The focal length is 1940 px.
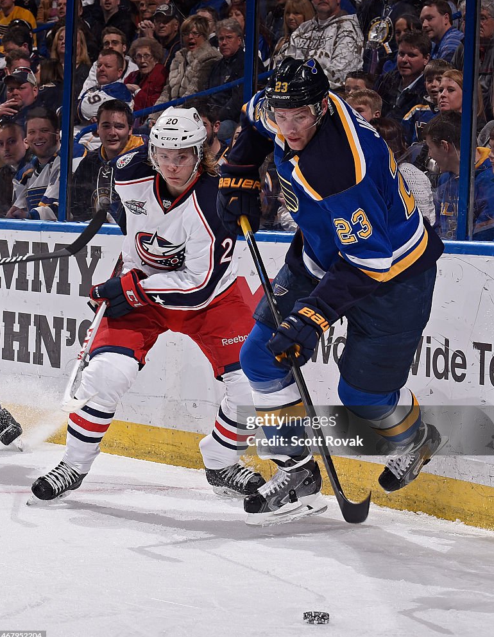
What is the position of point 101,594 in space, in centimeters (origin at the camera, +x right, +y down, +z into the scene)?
(-38, 71, 501)

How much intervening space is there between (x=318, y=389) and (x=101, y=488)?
3.05 ft

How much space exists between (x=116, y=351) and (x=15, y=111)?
12.2ft

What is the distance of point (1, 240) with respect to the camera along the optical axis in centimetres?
953

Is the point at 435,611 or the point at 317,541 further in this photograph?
the point at 317,541

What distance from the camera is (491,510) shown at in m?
6.32

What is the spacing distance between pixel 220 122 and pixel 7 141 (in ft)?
7.32

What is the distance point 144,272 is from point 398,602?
2470 millimetres

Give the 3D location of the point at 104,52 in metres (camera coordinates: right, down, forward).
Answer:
(-0.69, -1.28, 9.31)

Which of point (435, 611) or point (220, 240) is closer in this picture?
point (435, 611)

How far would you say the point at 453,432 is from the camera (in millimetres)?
6543

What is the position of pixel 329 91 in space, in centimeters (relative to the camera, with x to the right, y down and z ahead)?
(24, -65, 558)

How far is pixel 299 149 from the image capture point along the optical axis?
5.49m

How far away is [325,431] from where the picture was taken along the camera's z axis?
731 cm

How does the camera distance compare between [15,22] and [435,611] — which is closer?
[435,611]

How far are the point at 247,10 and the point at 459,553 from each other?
3.14 m

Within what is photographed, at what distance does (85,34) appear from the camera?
9.41 m

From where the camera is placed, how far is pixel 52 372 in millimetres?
9140

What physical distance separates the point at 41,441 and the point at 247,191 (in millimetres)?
2966

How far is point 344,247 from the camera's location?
5.32 meters

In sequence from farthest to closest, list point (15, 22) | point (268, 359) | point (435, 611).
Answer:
1. point (15, 22)
2. point (268, 359)
3. point (435, 611)

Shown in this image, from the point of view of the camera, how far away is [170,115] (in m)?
6.74

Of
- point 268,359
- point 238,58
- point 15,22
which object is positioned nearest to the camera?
point 268,359
